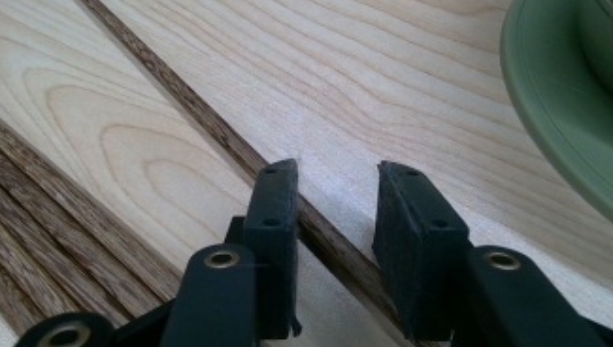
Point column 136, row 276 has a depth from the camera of 4 inches.
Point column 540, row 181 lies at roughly 5 inches from the camera.
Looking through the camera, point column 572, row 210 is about 5 inches away.
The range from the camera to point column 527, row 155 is 5 inches.
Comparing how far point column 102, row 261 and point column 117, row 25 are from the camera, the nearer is point column 102, row 261.
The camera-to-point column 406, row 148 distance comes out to 5 inches.
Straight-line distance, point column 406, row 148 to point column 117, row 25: 5 inches.
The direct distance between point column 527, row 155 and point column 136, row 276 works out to 5 inches.
